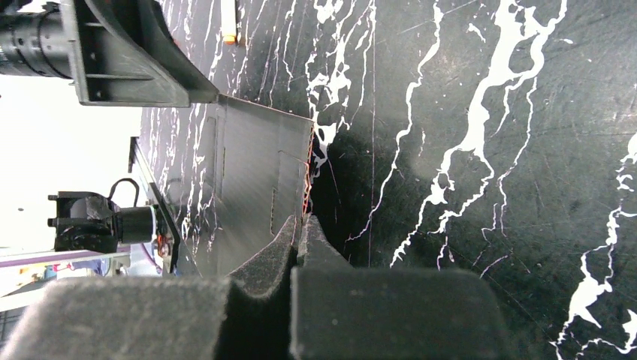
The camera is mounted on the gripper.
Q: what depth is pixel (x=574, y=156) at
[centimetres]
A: ~11.2 centimetres.
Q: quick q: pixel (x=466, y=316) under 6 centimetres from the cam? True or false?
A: True.
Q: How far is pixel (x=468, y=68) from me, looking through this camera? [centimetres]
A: ~14.1 centimetres.
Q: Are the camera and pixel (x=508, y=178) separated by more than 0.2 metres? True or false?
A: False.
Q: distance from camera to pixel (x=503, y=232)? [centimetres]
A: ~13.0 centimetres.
